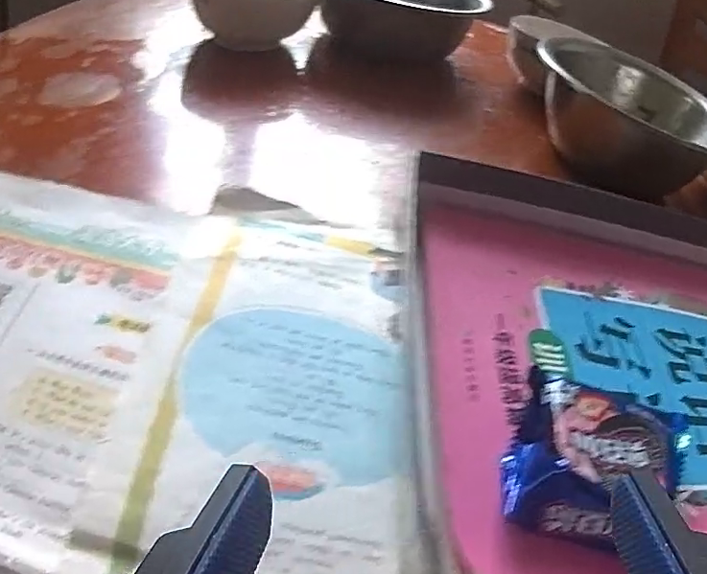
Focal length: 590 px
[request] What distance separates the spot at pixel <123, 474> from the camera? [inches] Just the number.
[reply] 7.3
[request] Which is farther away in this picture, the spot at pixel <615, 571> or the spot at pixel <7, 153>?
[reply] spot at pixel <7, 153>
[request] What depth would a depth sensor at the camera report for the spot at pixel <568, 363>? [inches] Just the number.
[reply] 9.8
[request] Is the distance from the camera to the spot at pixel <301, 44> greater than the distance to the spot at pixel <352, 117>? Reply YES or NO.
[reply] YES
